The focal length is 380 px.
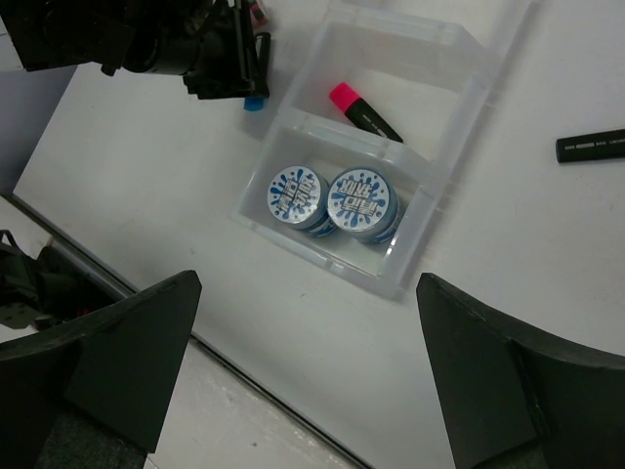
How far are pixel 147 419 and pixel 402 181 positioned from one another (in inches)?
12.06

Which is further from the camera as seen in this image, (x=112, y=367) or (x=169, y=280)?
(x=169, y=280)

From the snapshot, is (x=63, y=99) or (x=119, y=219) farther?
(x=63, y=99)

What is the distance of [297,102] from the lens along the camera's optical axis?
15.76 inches

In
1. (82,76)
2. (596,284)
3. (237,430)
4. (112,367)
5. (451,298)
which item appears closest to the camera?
(112,367)

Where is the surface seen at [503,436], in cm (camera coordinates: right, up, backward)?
(3.8, -4.3, -7.9)

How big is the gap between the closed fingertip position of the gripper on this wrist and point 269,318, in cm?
30.9

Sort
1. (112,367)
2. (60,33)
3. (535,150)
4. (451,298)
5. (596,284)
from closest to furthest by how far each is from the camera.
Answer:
(112,367)
(451,298)
(60,33)
(596,284)
(535,150)

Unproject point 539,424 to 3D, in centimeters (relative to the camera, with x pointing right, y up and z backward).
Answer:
(3.8, -3.3, -6.6)

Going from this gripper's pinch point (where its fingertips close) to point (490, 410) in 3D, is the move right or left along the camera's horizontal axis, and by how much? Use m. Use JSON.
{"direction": "right", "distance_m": 0.044}

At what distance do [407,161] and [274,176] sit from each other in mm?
133

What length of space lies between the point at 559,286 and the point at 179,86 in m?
0.541

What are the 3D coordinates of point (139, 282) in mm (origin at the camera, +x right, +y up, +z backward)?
(-246, -69, -516)

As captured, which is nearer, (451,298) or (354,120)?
(451,298)

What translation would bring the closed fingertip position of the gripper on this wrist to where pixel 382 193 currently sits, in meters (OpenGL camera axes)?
(0.061, 0.053, -0.199)

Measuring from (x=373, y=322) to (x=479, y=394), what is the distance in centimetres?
31.6

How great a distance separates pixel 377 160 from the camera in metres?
0.351

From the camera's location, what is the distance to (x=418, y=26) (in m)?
0.359

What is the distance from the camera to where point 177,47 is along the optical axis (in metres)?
0.320

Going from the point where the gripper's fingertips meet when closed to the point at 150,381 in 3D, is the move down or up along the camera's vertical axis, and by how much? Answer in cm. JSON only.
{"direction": "down", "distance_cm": 2.4}

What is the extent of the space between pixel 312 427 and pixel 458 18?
0.479 metres

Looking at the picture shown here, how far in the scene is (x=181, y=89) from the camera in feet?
1.812

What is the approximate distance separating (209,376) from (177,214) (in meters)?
0.214

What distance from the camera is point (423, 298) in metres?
0.140

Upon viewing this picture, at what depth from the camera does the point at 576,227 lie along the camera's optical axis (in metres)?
0.352

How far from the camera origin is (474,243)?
380 mm

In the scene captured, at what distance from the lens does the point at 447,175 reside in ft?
1.217
